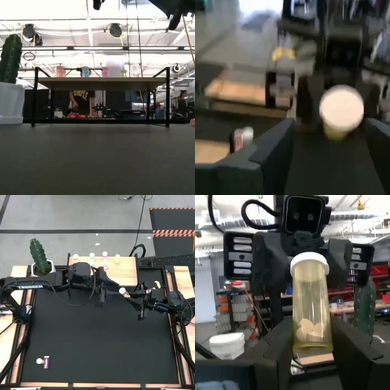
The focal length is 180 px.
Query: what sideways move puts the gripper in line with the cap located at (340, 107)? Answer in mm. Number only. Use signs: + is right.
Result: +7
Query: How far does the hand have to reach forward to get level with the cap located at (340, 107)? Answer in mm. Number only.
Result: 6
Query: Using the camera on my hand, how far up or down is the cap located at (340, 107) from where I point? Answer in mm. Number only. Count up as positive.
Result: +10
